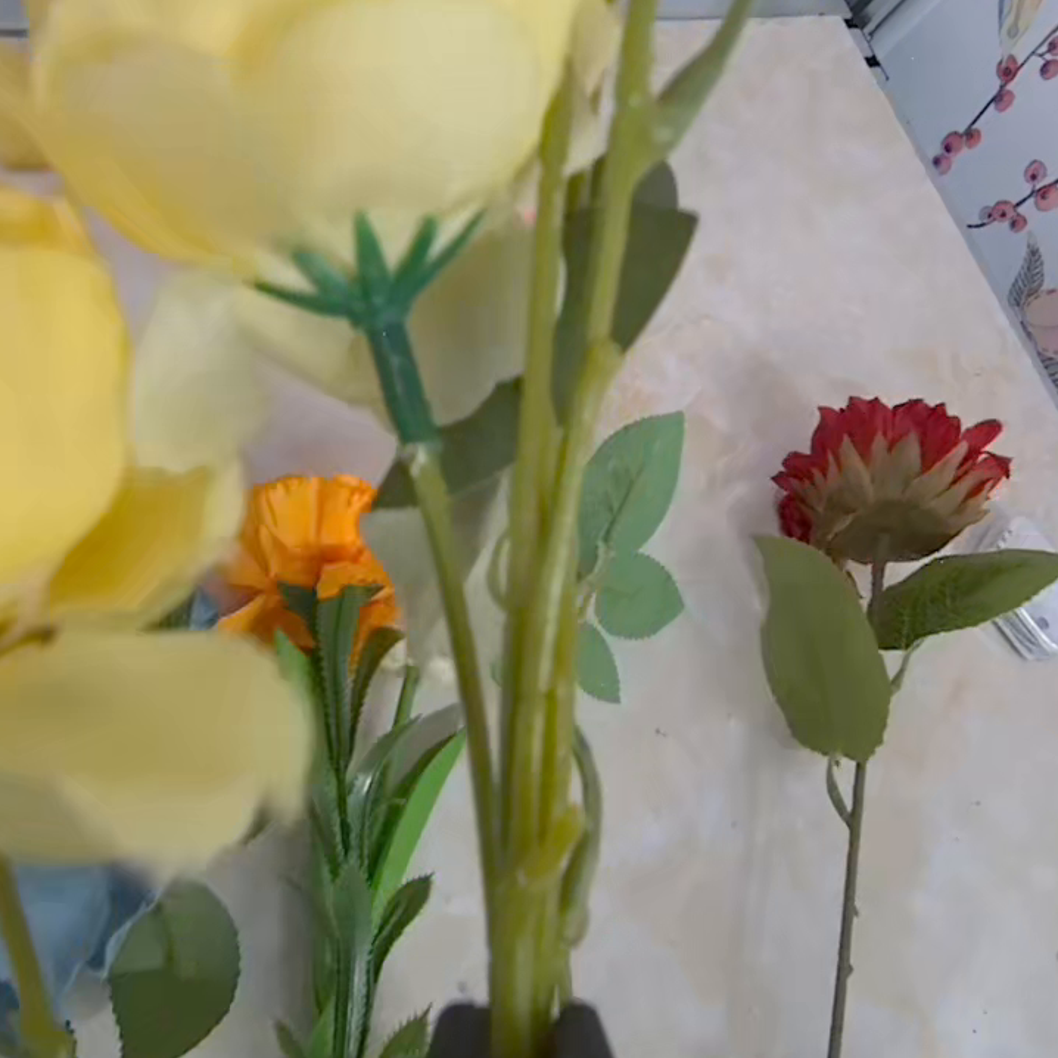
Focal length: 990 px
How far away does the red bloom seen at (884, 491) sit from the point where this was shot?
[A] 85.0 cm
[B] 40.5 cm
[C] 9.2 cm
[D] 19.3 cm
B
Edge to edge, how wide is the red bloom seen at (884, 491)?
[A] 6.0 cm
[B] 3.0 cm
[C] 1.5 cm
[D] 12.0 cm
A
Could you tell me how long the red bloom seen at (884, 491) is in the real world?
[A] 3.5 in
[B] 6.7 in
A
